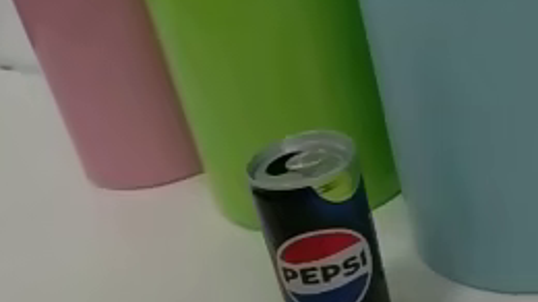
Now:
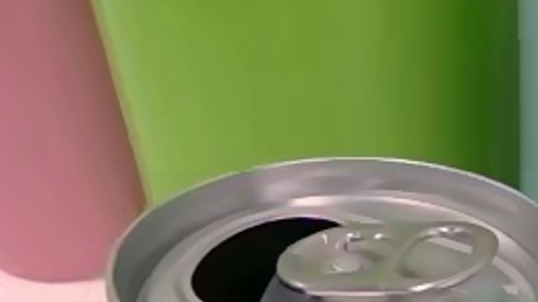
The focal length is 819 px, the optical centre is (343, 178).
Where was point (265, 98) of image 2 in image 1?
[239, 42]
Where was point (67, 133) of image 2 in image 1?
[140, 89]
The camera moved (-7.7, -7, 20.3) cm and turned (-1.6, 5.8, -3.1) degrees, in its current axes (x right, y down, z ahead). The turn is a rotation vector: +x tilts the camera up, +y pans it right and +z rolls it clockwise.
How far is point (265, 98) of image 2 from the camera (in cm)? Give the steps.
In image 1: (239, 42)
Lens distortion: small
Corrected for the turn = (239, 42) rotated by (1.6, -5.8, 3.1) degrees = (161, 8)
Shift in x = 161 - 265 = -104 px
Pixels from centre = 161 - 343 = -182 px
Depth = (focal length × move right - pixels from centre × move ahead) / shift = (819 × (-7.7) - (-182) × 20.3) / (-104) = (-6306.3 - (-3694.6)) / (-104) = -2611.7 / (-104) = 25.1 cm
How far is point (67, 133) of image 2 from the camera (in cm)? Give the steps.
In image 1: (140, 89)
Lens distortion: small
Corrected for the turn = (140, 89) rotated by (1.6, -5.8, 3.1) degrees = (55, 49)
Shift in y = 49 - 133 = -84 px
Pixels from centre = 49 - 178 = -129 px
Depth = (focal length × move down - pixels from centre × move ahead) / shift = (819 × (-7) - (-129) × 20.3) / (-84) = (-5733 - (-2618.7)) / (-84) = -3114.3 / (-84) = 37.1 cm
